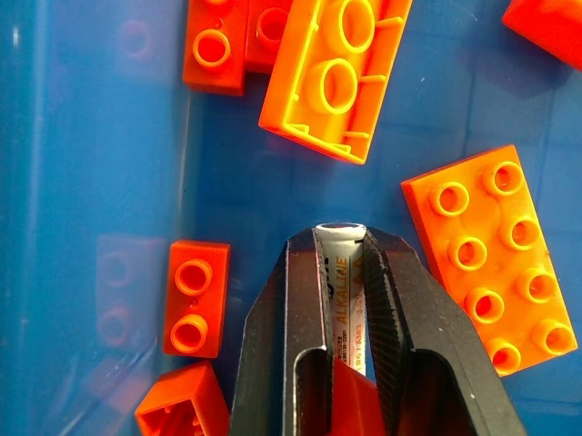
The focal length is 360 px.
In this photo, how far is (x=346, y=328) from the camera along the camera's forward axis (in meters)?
0.098

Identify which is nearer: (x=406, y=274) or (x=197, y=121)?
(x=406, y=274)

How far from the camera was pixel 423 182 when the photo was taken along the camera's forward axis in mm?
107

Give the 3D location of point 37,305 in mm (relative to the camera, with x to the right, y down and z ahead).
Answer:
(-43, 15, 62)

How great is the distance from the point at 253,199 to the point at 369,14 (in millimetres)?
60

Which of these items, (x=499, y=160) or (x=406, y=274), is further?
(x=499, y=160)

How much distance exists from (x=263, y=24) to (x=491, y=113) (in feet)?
0.255

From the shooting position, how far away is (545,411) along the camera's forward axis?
0.121 meters

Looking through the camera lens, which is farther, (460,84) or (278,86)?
(460,84)

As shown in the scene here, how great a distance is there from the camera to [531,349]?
0.349 ft

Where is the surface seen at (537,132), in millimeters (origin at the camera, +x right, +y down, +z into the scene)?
(83, -28, 118)

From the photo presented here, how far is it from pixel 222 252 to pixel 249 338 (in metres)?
0.046

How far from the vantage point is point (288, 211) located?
115 mm

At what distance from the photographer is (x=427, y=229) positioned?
0.106 m

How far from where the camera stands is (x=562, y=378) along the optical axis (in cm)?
12.0

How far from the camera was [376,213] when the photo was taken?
0.115 metres

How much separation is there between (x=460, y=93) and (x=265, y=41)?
0.213ft

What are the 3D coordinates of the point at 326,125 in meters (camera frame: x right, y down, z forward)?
(0.010, -0.023, 0.090)

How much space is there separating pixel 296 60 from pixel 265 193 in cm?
4.4

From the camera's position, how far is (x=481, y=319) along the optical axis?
0.342 ft

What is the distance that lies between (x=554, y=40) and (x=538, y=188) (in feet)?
0.148
